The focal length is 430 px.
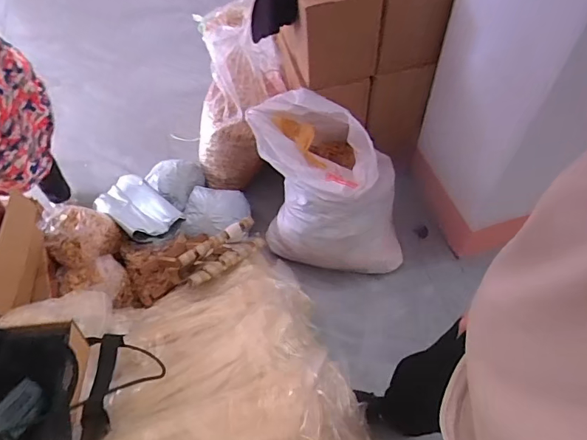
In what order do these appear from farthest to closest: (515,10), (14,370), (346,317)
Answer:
(346,317)
(515,10)
(14,370)

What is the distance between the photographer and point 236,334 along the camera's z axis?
0.726 meters

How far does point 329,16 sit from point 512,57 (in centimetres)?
63.3

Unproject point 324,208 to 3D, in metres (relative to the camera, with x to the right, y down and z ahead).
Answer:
(0.100, -0.037, 1.396)

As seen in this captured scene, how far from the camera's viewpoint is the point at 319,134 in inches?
56.07

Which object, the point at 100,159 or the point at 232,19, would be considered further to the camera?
the point at 100,159

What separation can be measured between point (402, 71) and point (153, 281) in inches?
41.71

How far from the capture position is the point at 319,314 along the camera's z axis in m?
1.508

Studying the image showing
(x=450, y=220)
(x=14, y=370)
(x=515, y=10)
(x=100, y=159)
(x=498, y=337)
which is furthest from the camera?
(x=100, y=159)

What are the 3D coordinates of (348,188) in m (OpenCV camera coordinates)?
(0.168, -0.095, 1.310)

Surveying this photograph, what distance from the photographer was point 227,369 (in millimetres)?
696

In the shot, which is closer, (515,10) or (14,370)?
(14,370)

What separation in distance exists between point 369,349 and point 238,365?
33.23 inches

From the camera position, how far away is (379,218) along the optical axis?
4.645ft

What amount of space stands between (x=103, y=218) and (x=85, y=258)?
0.161 metres

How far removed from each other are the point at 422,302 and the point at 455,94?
72.0 centimetres

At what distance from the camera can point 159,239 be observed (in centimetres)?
144.3

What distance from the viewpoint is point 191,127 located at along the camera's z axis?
214.9 cm

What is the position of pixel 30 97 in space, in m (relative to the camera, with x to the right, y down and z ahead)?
(-0.780, -0.365, 1.279)

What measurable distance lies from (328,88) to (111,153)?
45.67 inches

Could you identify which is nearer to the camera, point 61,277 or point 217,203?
point 61,277

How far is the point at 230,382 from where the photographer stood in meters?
0.686

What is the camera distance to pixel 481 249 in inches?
63.73
